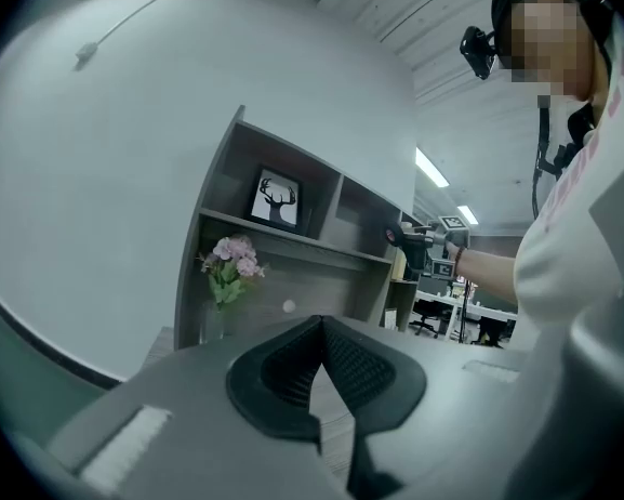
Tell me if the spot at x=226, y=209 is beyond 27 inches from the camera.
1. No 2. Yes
1
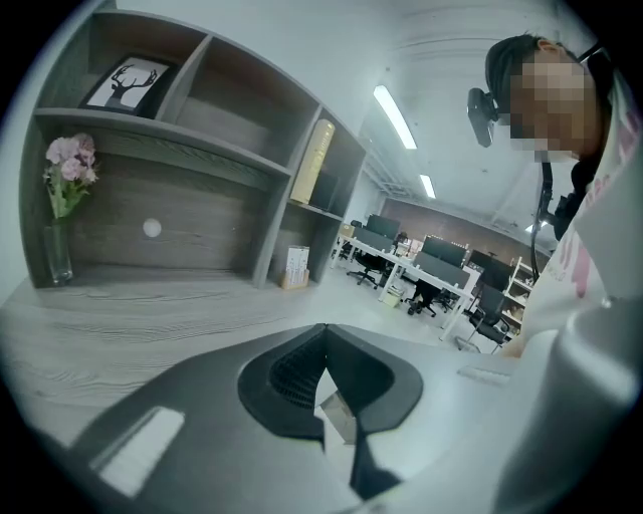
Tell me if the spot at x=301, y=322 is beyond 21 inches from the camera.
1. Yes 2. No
2
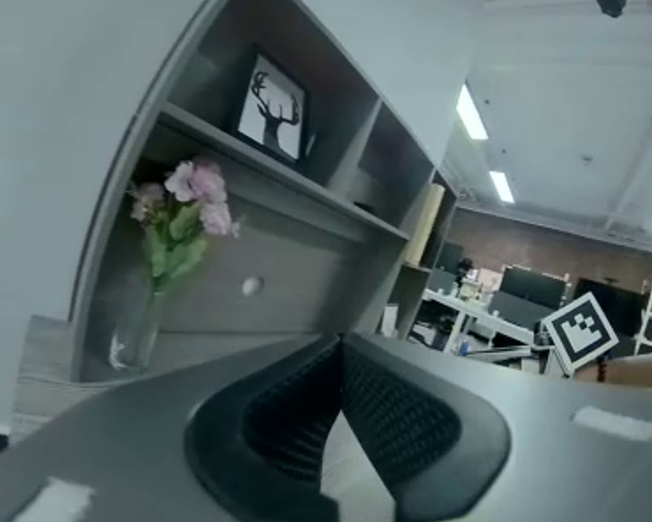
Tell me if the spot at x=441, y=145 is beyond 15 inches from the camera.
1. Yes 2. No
1
